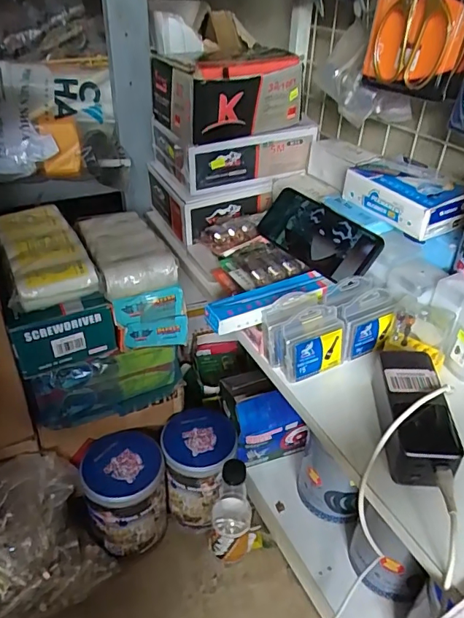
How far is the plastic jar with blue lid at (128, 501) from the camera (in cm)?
71.2
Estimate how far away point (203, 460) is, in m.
0.700
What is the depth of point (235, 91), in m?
0.658
